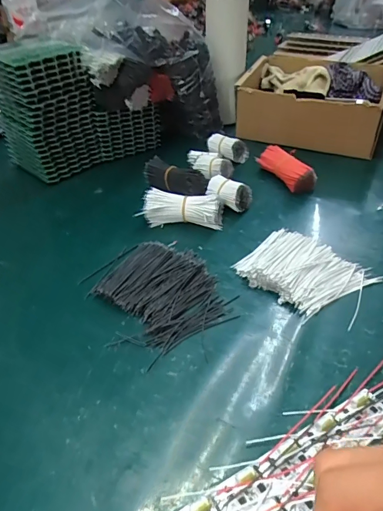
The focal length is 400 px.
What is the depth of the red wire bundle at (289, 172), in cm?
54.3
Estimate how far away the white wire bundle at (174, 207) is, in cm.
47.2
